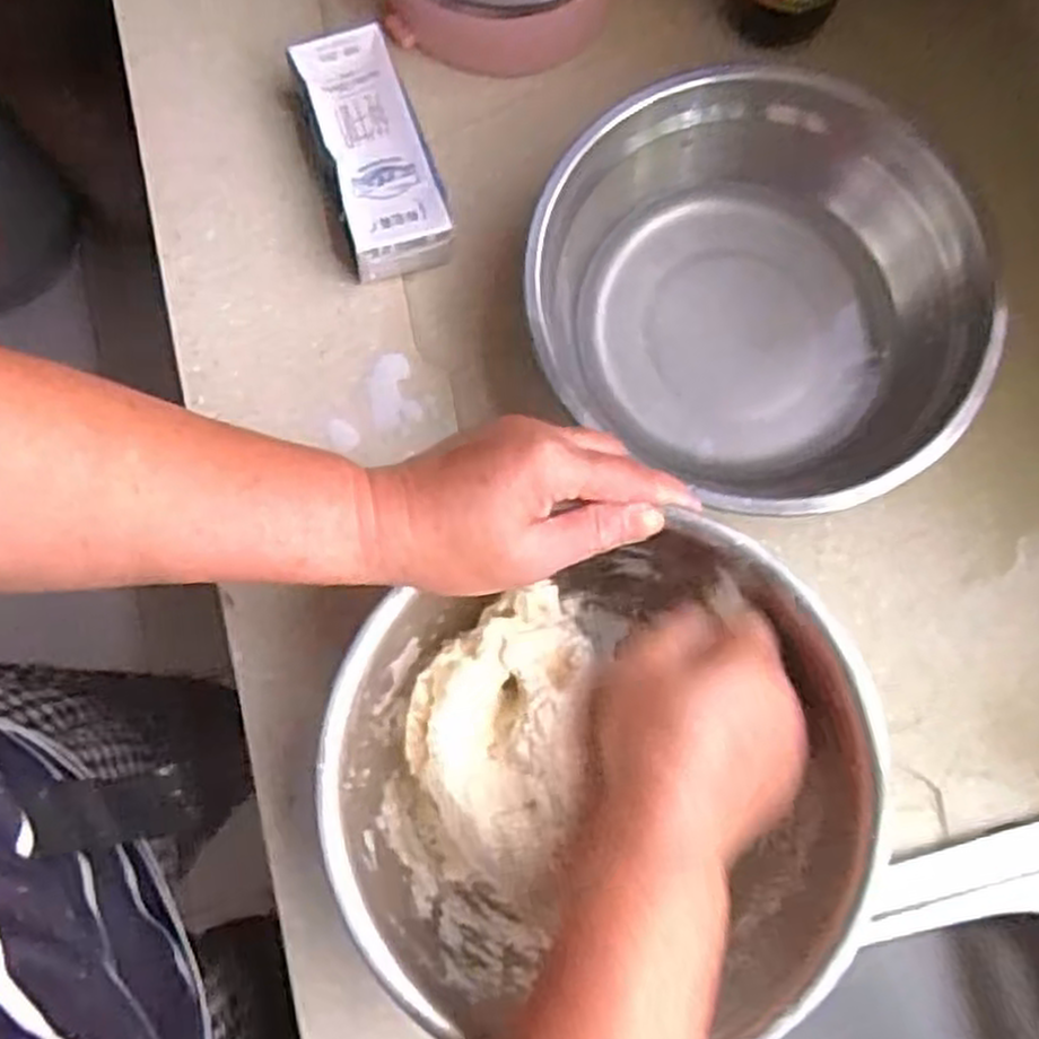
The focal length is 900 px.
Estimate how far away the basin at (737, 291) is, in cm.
47.0
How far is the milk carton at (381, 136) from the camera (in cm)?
49.9
